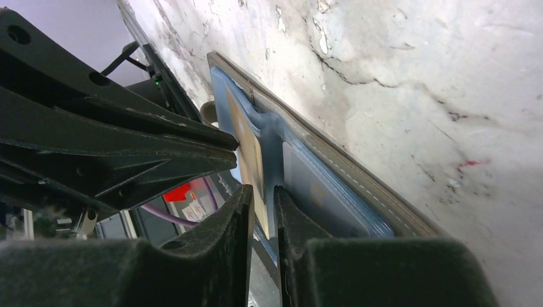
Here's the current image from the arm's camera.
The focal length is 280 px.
### How do pixel <428, 185> and pixel <155, 155> compare, which is closer to the camera?
Pixel <428, 185>

### Which is farther from the spot the photo was taken from, pixel <384, 206> or pixel <205, 131>?
Pixel <205, 131>

### Let me know the depth of pixel <278, 213>. Round it.
~11 cm

### the camera and pixel <311, 196> less than 8 cm apart? Write 1 for yes and 0 for no.
0

